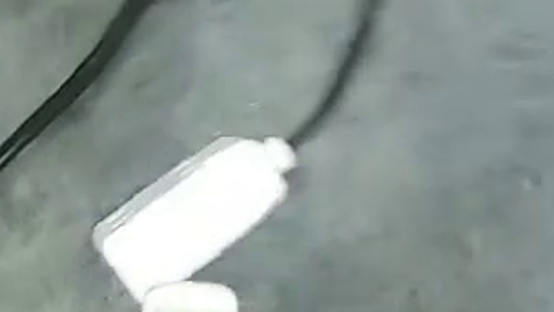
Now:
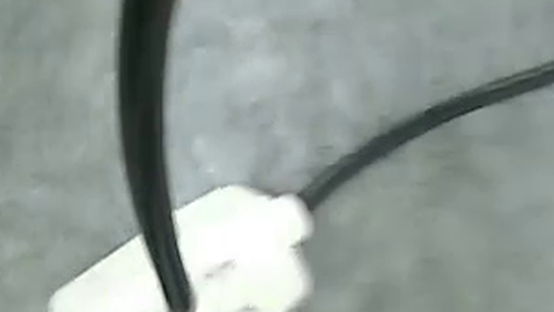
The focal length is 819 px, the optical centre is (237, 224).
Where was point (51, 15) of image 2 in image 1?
[167, 79]
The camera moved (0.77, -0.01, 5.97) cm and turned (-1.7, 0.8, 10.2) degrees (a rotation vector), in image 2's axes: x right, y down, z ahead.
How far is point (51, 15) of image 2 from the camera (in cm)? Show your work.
Match in image 1: (167, 79)
Lens distortion: small
Corrected for the turn = (167, 79) rotated by (1.7, -0.8, -10.2) degrees = (128, 70)
Shift in x = 128 - 51 = 77 px
Pixels from centre = 128 - 237 = -109 px
Depth = (focal length × move right - pixels from centre × move ahead) / shift = (819 × 0.77 - (-109) × 5.97) / 77 = (630.63 - (-650.73)) / 77 = 1281.36 / 77 = 16.6 cm
